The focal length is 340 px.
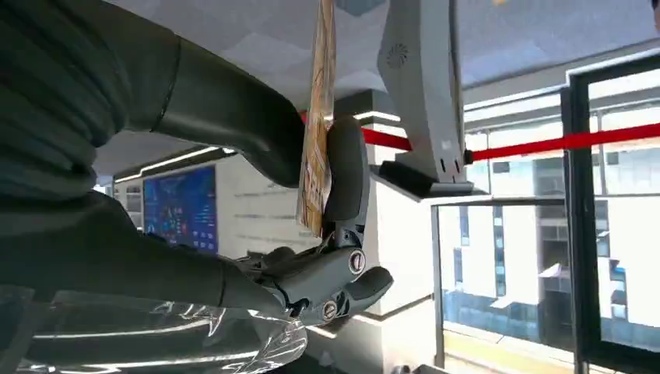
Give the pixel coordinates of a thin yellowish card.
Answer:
(316, 132)

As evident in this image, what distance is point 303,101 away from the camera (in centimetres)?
329.6

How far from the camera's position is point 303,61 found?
236.8 cm
